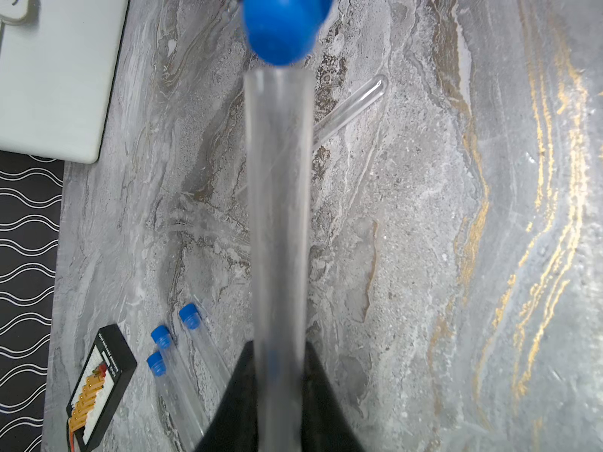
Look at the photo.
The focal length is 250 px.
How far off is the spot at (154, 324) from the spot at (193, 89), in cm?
That's roughly 26.2 cm.

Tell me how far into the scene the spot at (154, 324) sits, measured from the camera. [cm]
It's about 29.2 cm away.

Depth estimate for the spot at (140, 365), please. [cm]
About 30.0 cm.

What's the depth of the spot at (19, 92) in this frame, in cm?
Approximately 27.4 cm.

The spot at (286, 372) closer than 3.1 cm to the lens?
No.

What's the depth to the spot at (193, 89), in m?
About 0.279 m from the camera.

